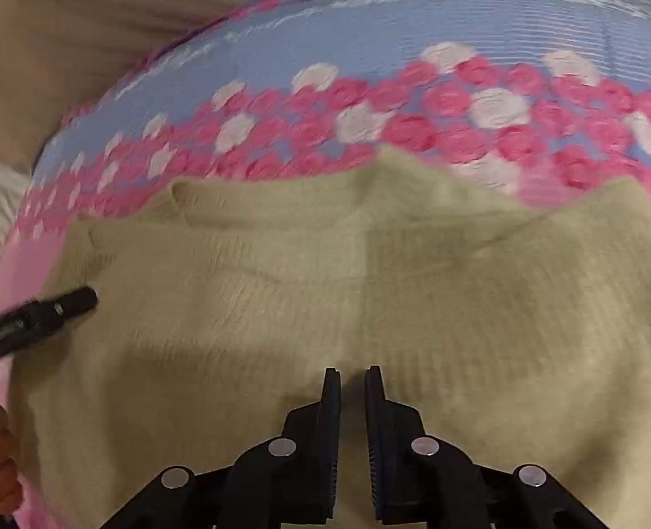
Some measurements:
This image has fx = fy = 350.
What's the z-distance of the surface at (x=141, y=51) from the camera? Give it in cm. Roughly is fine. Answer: 46
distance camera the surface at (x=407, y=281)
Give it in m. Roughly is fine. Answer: 0.14
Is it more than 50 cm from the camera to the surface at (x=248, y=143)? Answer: Nope
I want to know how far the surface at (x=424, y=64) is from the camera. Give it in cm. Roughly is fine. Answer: 19
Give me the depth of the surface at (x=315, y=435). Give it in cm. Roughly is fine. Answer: 8
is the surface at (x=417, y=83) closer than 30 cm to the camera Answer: Yep
